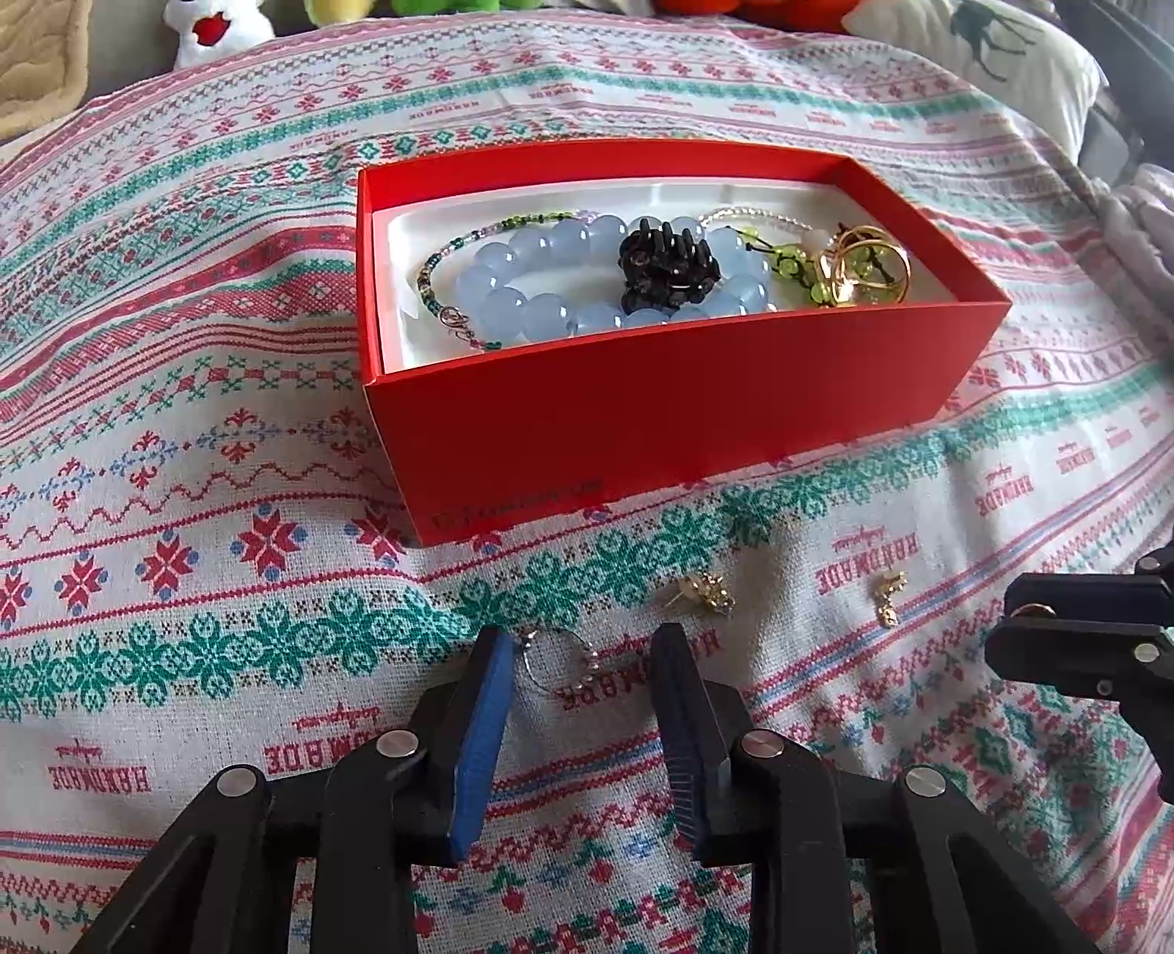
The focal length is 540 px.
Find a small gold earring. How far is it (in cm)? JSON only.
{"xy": [703, 588], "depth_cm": 12.6}
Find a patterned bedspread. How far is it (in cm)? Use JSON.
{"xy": [213, 591], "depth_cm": 10.0}
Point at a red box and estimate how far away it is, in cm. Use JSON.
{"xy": [515, 435], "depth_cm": 10.4}
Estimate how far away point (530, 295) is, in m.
0.126
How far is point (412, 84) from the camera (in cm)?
25.6
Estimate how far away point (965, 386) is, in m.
0.176
